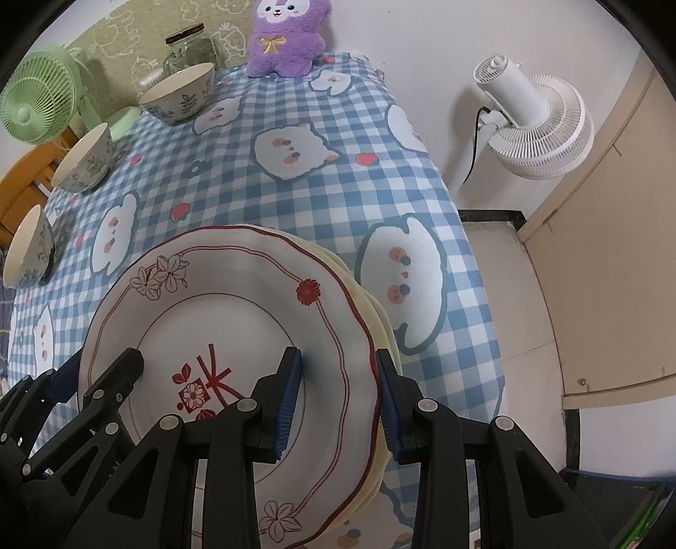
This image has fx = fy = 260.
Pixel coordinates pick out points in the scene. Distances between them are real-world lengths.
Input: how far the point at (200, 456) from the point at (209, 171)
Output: 26 cm
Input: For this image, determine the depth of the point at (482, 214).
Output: 102 cm
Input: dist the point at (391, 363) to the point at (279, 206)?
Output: 17 cm
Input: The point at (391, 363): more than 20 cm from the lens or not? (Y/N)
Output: N
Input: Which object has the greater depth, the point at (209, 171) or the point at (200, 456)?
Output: The point at (209, 171)
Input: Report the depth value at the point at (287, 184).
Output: 22 cm
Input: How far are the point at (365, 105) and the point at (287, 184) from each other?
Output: 17 cm
